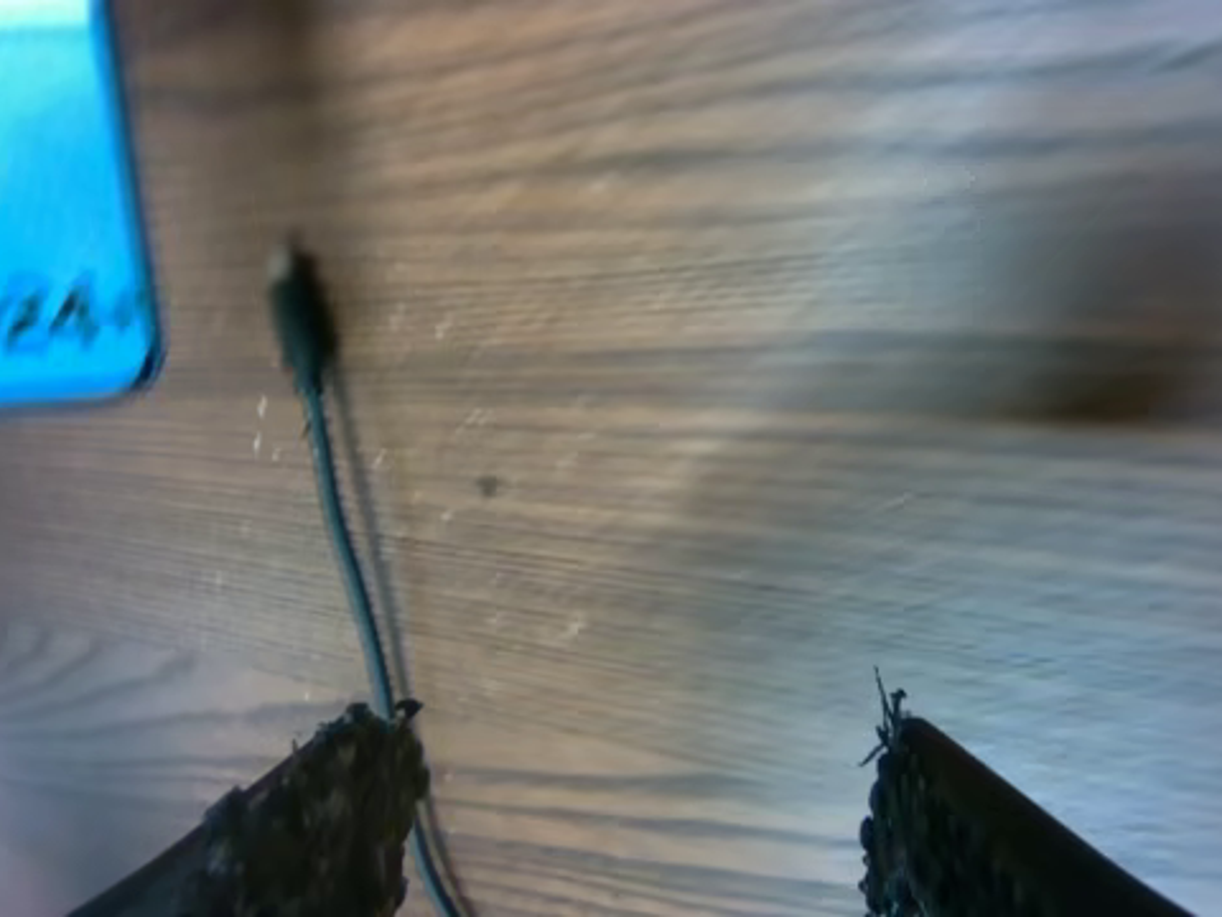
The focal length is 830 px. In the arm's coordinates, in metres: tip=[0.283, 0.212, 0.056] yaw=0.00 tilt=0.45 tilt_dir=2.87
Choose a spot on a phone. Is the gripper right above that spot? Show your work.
Phone: pixel (1, 296)
Spot straight below the gripper: (806, 546)
Gap right in the image ~ -0.107 m
Gap up in the image ~ 0.047 m
Image right, in the arm's axes = (cos(yaw), sin(yaw)) = (cos(0.00), sin(0.00)) = (1.000, 0.000)
Image up, in the arm's axes = (-sin(yaw), cos(yaw)) = (0.000, 1.000)
Move = gap right * image right + gap up * image up = -0.107 * (1.000, 0.000) + 0.047 * (0.000, 1.000) = (-0.107, 0.047) m
Target = tip + move = (0.283, 0.212) + (-0.107, 0.047) = (0.176, 0.259) m
Length of the move = sqrt((-0.107)**2 + 0.047**2) = 0.117 m
Lined up (within 0.02 m)? 0.117 >= 0.02, so no
